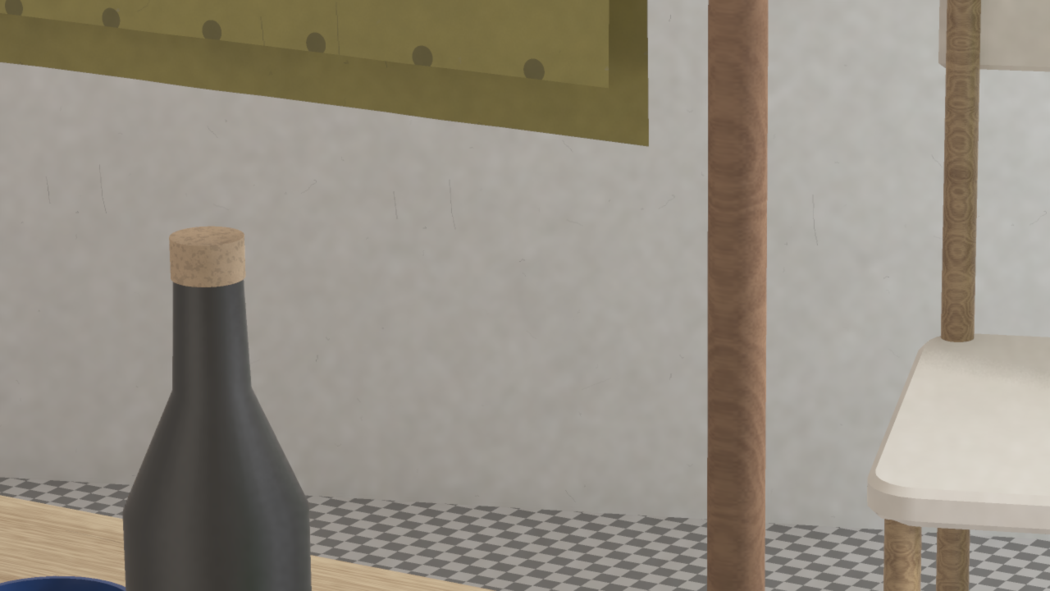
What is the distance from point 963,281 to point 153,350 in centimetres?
131.6

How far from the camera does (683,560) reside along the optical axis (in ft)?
13.557

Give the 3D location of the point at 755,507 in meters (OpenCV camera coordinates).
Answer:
(0.100, 0.092, 1.713)

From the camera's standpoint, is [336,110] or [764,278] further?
[336,110]

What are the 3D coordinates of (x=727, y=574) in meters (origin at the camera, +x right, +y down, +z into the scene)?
(0.088, 0.122, 1.719)

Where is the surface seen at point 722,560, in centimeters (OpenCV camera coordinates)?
(8.6, 11.5, 171.8)

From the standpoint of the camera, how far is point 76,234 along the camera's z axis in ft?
14.168

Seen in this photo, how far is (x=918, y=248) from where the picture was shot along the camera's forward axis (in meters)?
4.124

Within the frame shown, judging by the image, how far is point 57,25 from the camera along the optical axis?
1876 mm

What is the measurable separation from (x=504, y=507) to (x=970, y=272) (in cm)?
112.7

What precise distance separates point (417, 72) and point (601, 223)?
241.8 cm

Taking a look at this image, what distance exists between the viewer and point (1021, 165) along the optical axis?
4076 mm

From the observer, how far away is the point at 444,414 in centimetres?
428.6

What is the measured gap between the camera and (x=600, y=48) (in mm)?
1682

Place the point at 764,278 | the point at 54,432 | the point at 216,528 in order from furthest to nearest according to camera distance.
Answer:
the point at 54,432, the point at 764,278, the point at 216,528

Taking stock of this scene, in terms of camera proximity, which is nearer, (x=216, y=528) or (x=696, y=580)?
(x=216, y=528)

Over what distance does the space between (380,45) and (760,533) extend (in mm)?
272

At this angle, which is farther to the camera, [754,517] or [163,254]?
[163,254]

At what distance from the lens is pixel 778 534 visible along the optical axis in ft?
13.796

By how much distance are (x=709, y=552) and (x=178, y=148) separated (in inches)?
102.24

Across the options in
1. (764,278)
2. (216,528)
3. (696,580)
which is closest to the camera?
(216,528)

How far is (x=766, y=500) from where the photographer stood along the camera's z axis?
4.235 m

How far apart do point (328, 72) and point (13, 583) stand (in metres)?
0.272
